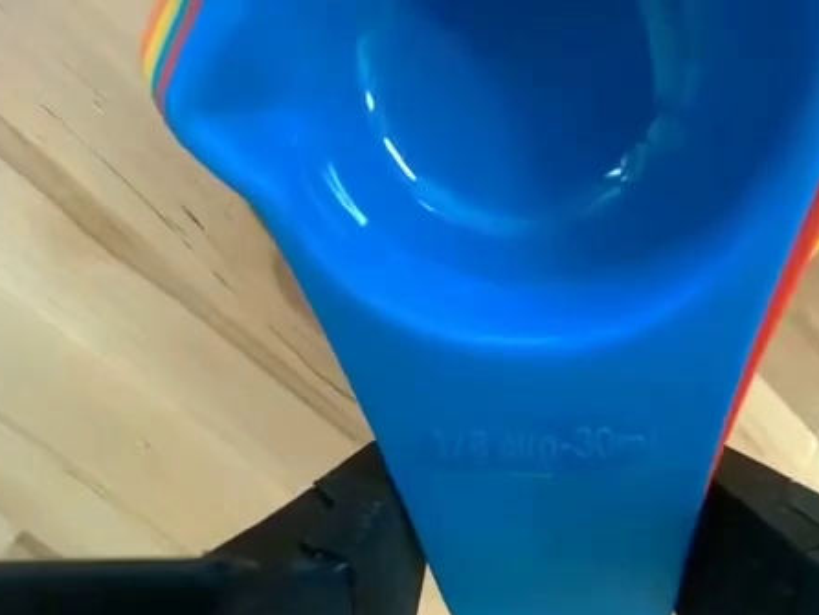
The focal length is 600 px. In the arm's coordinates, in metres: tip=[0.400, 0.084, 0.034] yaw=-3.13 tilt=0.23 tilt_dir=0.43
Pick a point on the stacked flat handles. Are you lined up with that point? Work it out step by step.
Stacked flat handles: pixel (436, 533)
Going straight down, the gripper lands at: (542, 432)
Offset right in the image ≈ -0.010 m
Offset up in the image ≈ 0.007 m (measured in the arm's xy plane; from this camera angle, the point appears below the landing spot)
Image right, in the arm's axes = (cos(yaw), sin(yaw)) = (cos(-3.13), sin(-3.13)) = (-1.000, -0.012)
Image up, in the arm's axes = (-sin(yaw), cos(yaw)) = (0.012, -1.000)
Move = offset right × image right + offset up × image up = -0.010 × (-1.000, -0.012) + 0.007 × (0.012, -1.000) = (0.010, -0.007) m
New position = tip + move = (0.400, 0.084) + (0.010, -0.007) = (0.410, 0.077) m
Length of the move = √(0.010² + (-0.007)²) = 0.012 m
Lined up (within 0.02 m)? 0.012 < 0.02, so yes
